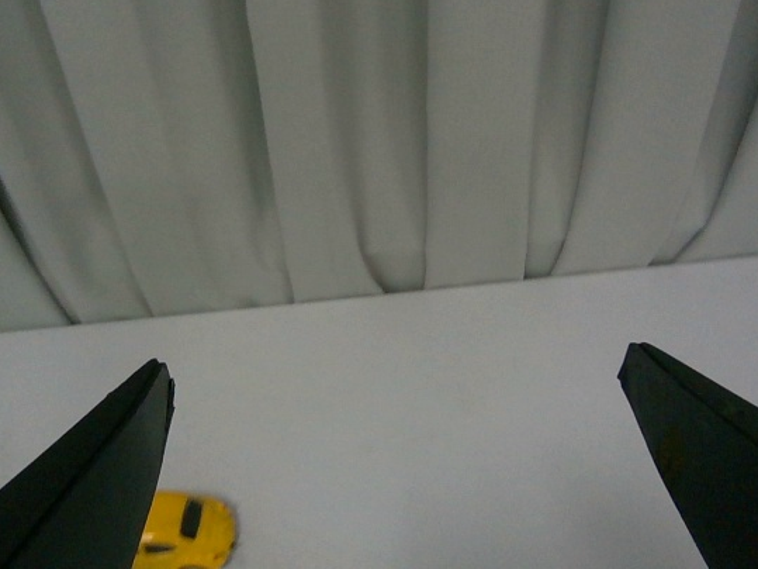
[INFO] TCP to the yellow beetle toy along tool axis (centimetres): 12.6
